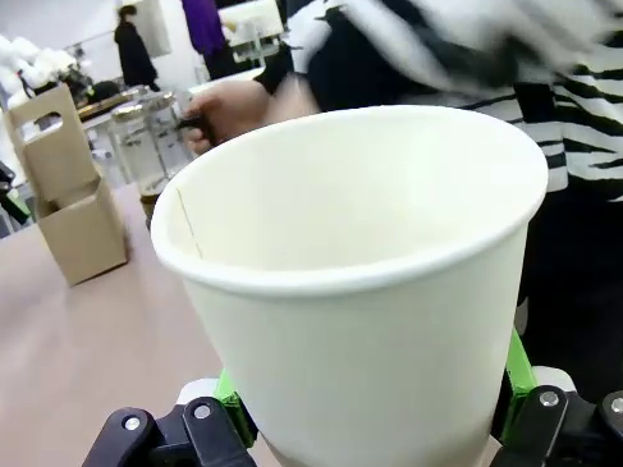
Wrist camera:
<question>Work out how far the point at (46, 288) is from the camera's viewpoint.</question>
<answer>Roughly 54 cm.</answer>
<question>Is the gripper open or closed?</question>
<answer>The gripper is partly open, with its fingers apart around a white paper cup.</answer>
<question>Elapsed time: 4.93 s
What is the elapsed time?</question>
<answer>The elapsed time is 4.93 s.</answer>
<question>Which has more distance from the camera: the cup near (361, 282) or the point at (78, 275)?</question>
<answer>The point at (78, 275).</answer>
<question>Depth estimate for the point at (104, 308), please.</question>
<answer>Roughly 46 cm.</answer>
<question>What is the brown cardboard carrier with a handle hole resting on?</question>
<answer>The table</answer>
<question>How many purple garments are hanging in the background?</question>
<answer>One</answer>
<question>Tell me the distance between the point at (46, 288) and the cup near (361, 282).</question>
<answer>Roughly 59 cm.</answer>
